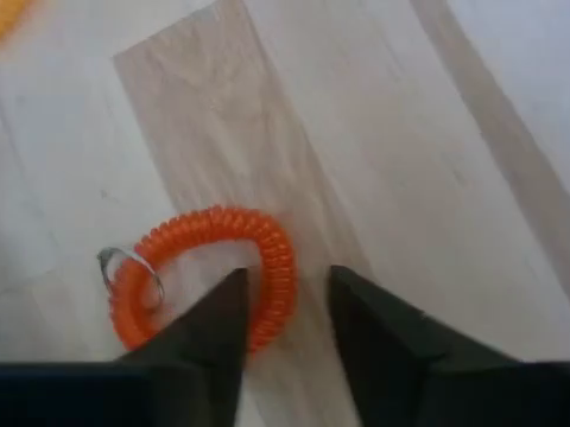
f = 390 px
The z-distance from the camera to the spot at pixel (492, 150) is 11cm.
From the look of it, the spot at pixel (260, 195) is 11cm from the camera.
Of the spot at pixel (403, 344) and the spot at pixel (181, 211), the lower depth value goes to the spot at pixel (403, 344).
Looking at the spot at pixel (415, 104) and the spot at pixel (365, 300), the one further back is the spot at pixel (415, 104).
The spot at pixel (260, 195) lies at a distance from the spot at pixel (492, 150) of about 7cm.
Relative to the camera, the spot at pixel (173, 139) sits at a depth of 12cm.
